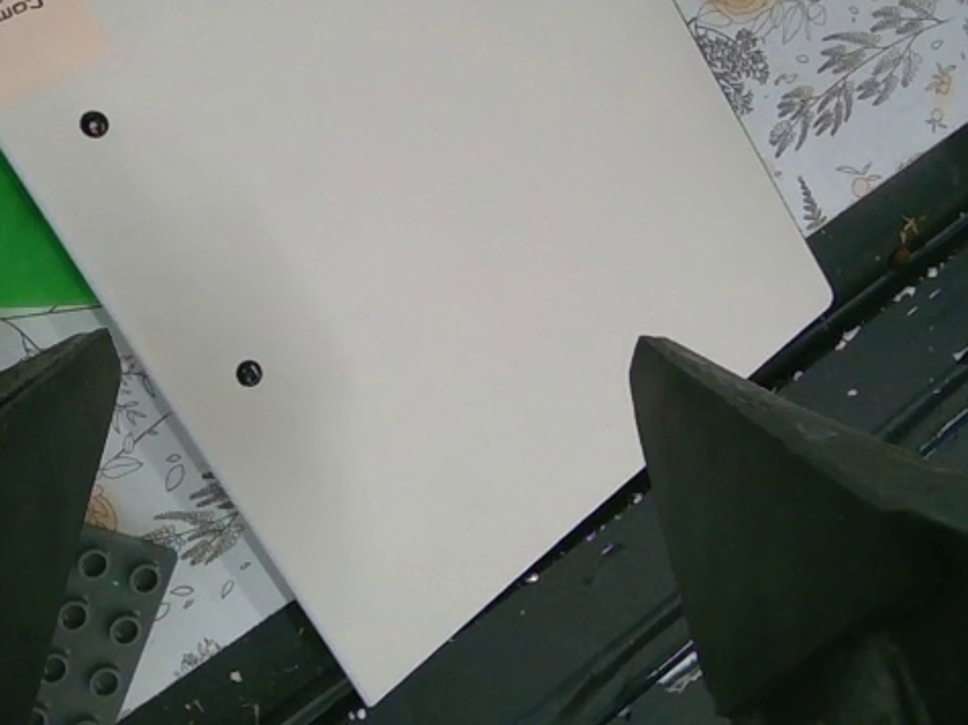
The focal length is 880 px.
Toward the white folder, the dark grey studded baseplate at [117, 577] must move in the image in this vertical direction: up.
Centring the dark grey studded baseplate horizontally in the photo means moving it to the right.
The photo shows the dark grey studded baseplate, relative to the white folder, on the left.
